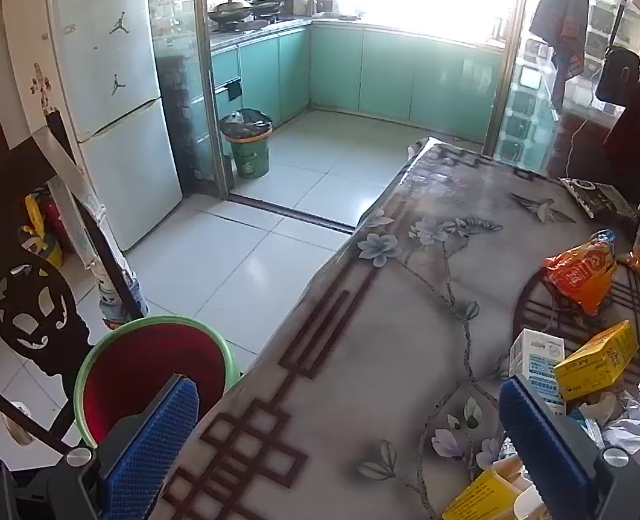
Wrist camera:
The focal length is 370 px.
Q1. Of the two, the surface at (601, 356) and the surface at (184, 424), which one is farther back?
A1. surface at (601, 356)

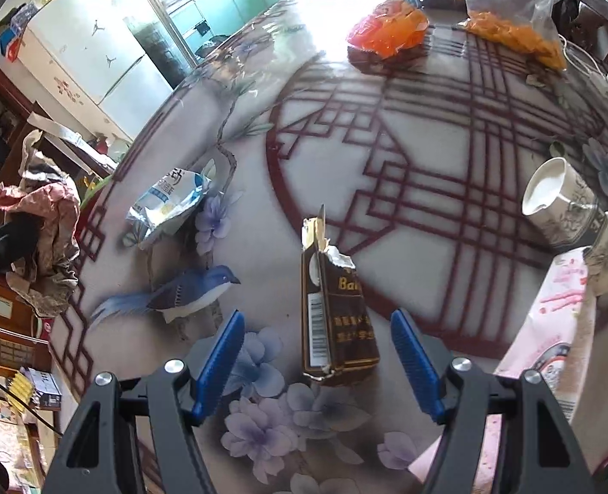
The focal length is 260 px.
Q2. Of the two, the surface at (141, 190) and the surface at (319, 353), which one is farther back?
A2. surface at (141, 190)

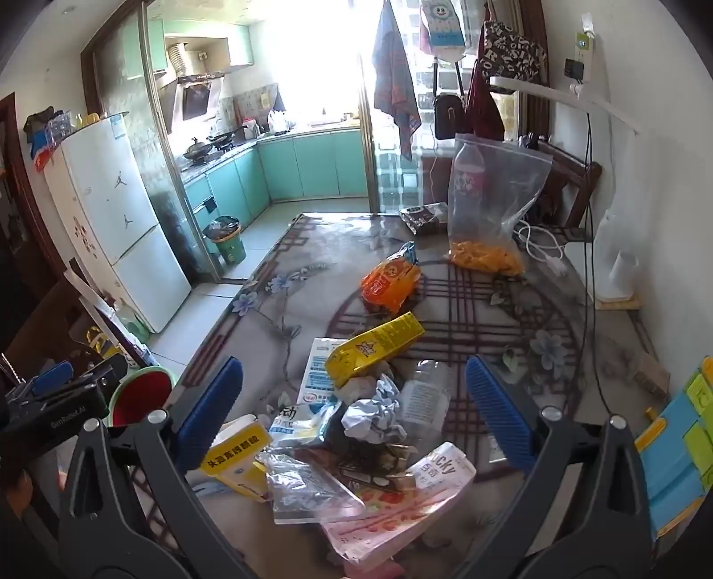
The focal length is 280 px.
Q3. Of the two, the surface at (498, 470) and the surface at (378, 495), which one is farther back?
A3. surface at (498, 470)

